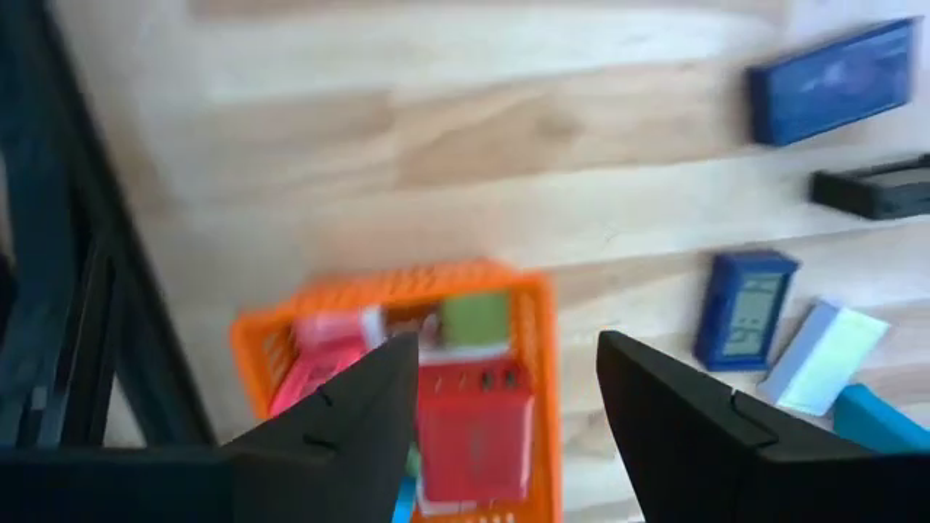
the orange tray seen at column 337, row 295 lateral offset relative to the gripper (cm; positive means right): -6.2
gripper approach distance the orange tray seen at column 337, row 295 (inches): 2.9
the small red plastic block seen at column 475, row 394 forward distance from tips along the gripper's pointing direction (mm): 49
